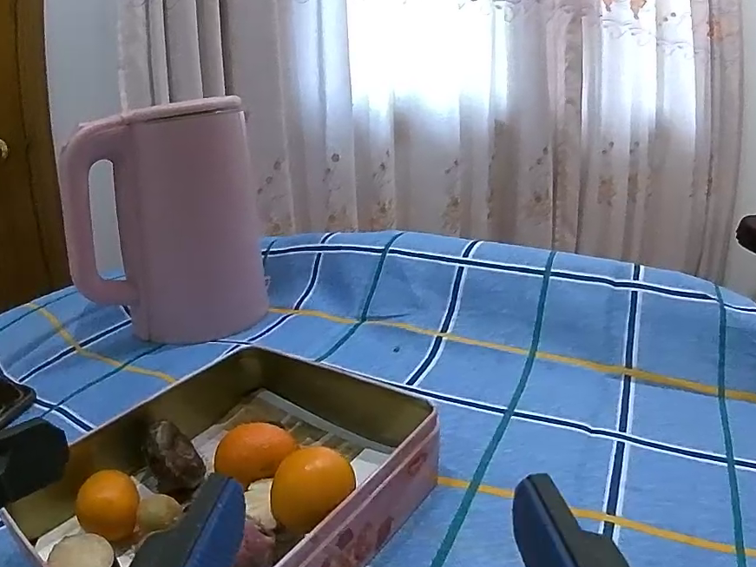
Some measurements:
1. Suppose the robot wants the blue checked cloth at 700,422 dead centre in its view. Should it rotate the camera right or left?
right
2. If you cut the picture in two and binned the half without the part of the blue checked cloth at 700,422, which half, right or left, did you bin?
left
